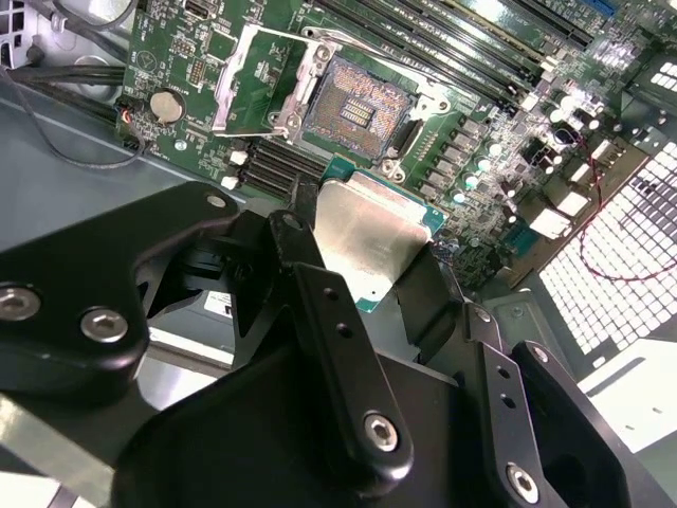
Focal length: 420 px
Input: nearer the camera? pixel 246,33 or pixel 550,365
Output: Pixel 550,365.
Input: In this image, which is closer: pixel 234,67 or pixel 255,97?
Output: Pixel 234,67.
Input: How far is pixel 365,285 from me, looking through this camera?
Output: 15.2 cm.
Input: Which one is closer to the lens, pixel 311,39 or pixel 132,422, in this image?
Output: Pixel 132,422.
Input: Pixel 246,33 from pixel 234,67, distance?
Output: 1.7 cm.
